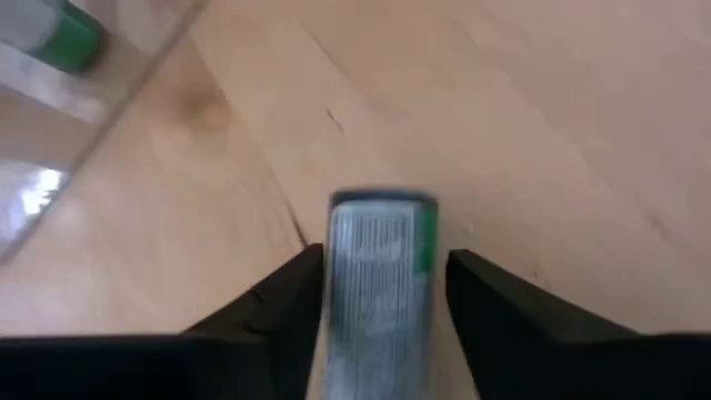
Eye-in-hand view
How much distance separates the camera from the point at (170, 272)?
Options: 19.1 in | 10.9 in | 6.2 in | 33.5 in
6.2 in
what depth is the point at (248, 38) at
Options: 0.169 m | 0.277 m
0.169 m
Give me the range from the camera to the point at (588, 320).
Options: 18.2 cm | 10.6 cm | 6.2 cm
6.2 cm
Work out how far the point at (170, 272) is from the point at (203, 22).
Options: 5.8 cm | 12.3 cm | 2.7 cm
12.3 cm
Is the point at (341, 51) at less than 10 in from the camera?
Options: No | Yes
Yes
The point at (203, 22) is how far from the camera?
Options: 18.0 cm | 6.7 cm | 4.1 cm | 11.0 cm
18.0 cm
